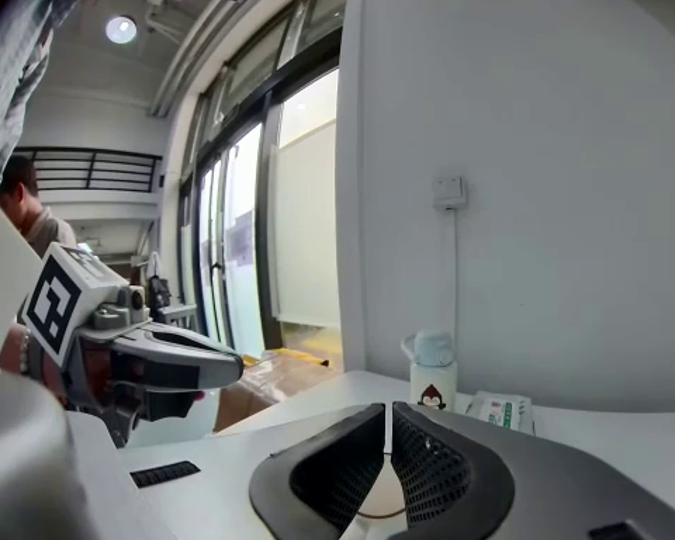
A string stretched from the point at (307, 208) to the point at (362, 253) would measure 76cm.
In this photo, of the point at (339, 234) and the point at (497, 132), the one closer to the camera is the point at (497, 132).
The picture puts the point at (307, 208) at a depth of 129cm.
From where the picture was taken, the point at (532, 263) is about 35cm away.
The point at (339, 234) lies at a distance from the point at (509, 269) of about 50cm.
